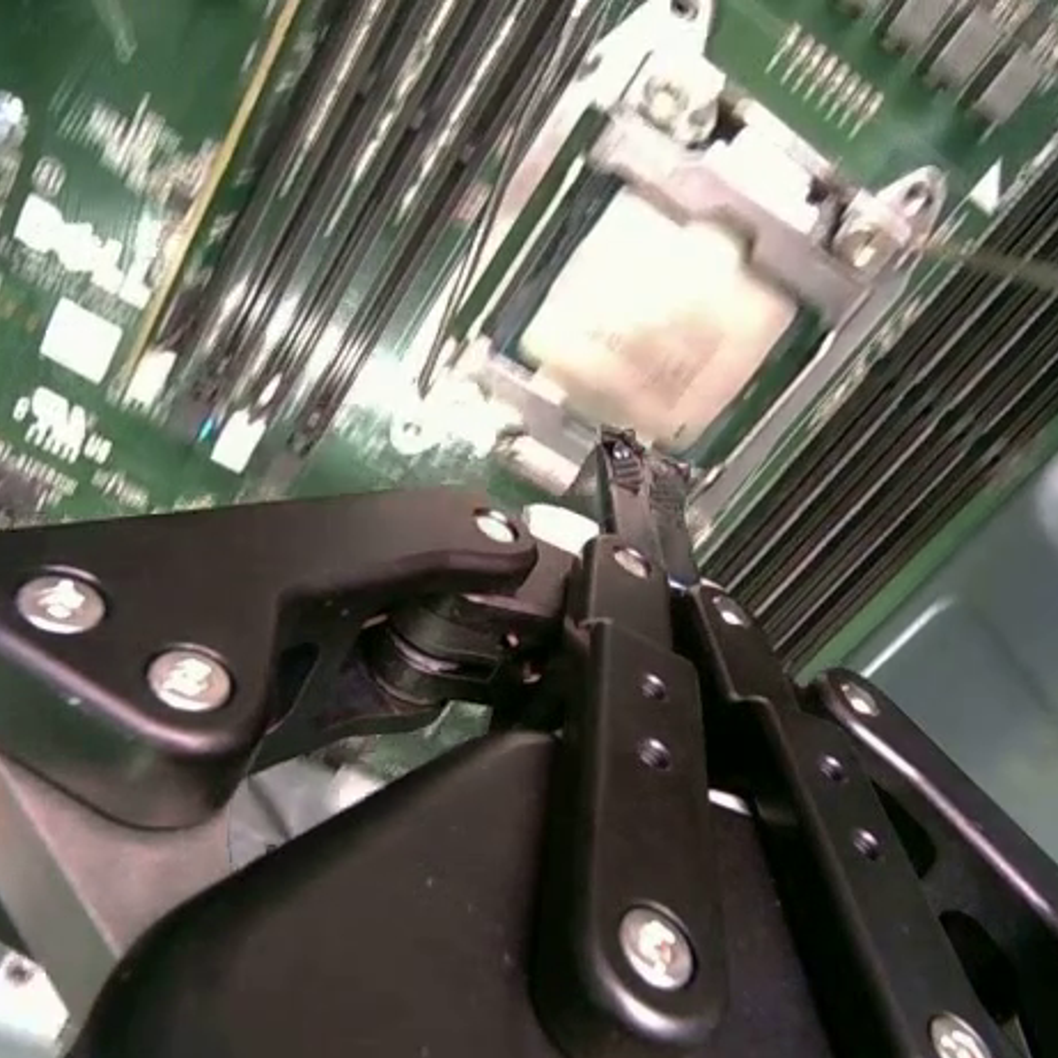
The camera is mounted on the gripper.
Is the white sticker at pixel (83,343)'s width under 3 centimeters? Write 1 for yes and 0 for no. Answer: 1
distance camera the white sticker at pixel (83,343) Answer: Approx. 18.4 centimeters
